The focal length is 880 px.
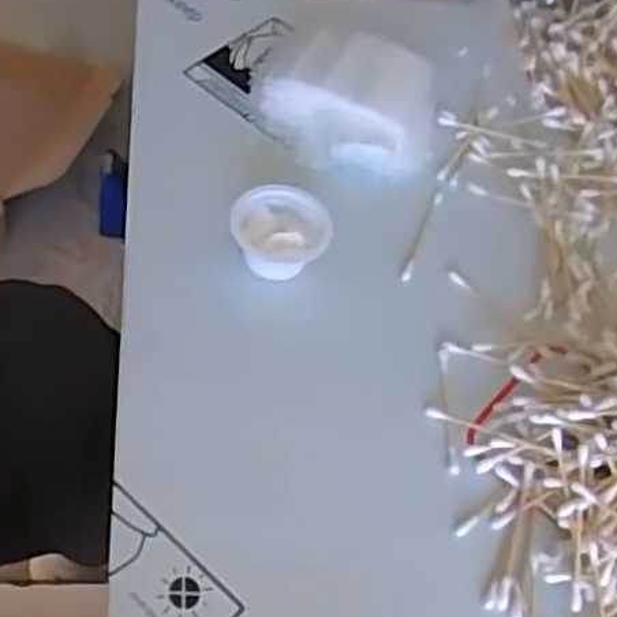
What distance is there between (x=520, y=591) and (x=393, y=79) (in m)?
0.30

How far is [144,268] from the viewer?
0.47m

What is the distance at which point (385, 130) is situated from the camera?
526 mm

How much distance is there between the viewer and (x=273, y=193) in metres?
0.49

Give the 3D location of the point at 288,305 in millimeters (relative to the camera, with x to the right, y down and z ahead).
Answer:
(-11, -2, 481)

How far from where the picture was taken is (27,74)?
1139mm

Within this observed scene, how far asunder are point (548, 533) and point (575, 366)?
0.10 m

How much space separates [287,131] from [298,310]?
0.13m

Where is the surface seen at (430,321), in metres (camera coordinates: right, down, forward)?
(0.066, 0.007, 0.491)

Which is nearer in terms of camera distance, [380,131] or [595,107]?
[380,131]

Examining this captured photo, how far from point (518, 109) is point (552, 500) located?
0.27 metres

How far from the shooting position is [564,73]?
60.3cm

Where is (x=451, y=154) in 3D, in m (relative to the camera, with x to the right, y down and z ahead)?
(0.087, -0.095, 0.559)

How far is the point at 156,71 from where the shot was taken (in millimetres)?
565

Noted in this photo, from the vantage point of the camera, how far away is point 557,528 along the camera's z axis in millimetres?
426

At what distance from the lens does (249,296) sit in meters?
0.48

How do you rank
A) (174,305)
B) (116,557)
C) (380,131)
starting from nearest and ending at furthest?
(116,557), (174,305), (380,131)

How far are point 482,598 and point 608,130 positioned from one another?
314mm

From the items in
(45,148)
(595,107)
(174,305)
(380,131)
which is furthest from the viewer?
(45,148)

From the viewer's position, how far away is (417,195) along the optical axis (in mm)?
532

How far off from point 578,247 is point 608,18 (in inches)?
7.76

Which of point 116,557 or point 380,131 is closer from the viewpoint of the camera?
point 116,557

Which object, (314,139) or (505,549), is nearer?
(505,549)
